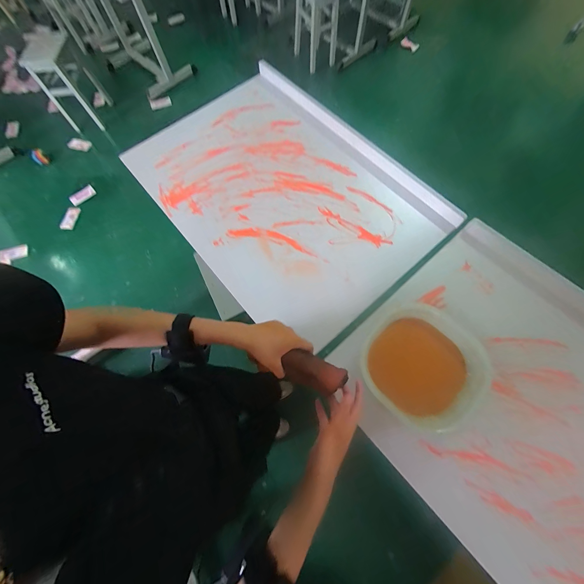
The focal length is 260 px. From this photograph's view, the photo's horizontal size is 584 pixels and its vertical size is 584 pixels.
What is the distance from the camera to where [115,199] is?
5.731 ft

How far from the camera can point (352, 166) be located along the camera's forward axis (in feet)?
2.707

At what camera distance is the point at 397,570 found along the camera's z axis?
1078 mm

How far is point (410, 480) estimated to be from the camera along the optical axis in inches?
19.93

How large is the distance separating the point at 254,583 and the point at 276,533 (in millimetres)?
46

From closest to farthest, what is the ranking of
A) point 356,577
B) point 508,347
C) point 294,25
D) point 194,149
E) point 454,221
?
1. point 508,347
2. point 454,221
3. point 194,149
4. point 356,577
5. point 294,25

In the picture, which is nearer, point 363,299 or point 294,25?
point 363,299

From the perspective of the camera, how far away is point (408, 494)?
1.244 metres

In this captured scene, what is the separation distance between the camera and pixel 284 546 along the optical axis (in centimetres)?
29.8

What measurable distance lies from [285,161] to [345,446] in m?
0.804

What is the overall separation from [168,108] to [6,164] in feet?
3.697

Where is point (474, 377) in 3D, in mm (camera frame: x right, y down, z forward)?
(360, 169, 512)

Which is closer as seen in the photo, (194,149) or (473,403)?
(473,403)

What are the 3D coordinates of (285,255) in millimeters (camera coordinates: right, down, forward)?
(-17, -103, 738)

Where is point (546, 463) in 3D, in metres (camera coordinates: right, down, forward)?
(0.517, 0.348, 0.528)

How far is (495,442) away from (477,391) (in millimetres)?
135

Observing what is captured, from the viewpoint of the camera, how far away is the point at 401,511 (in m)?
1.214

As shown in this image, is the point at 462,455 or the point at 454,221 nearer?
the point at 462,455

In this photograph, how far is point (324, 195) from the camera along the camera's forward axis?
0.799m

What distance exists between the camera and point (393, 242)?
0.731 meters

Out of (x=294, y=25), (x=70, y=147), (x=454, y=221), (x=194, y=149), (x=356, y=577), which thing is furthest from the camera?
(x=294, y=25)

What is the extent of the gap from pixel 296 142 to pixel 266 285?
50.9 centimetres

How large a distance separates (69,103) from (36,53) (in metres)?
0.267
